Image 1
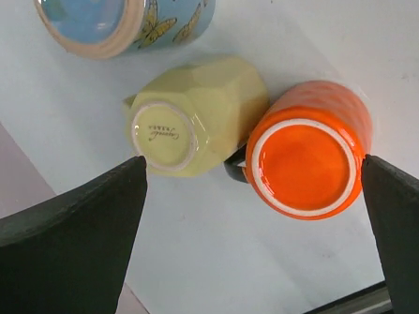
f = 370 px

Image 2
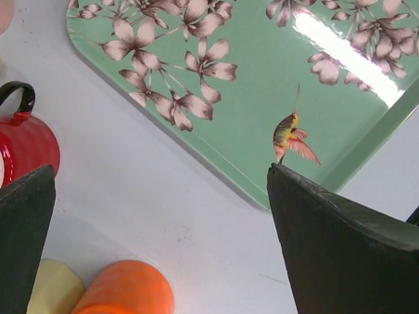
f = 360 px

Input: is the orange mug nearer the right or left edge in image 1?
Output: right
